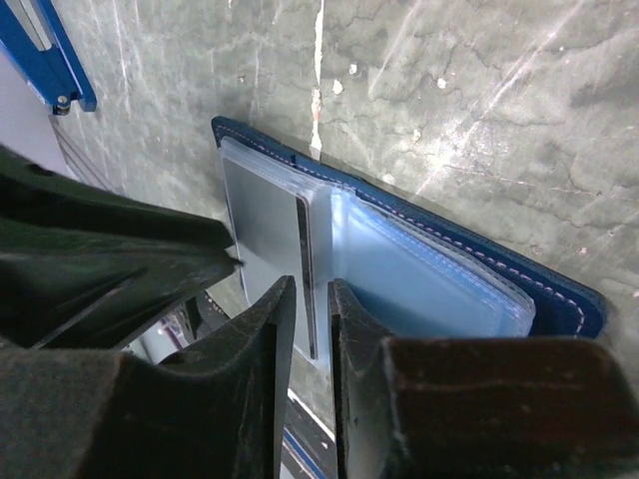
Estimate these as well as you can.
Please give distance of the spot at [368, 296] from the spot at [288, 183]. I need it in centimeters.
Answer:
4.8cm.
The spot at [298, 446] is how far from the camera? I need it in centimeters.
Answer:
28.2cm.
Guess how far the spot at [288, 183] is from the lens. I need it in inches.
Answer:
5.4in.
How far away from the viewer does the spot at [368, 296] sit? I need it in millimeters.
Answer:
129mm.
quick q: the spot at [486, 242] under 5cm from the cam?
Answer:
No.
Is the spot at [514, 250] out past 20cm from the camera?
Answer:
No.
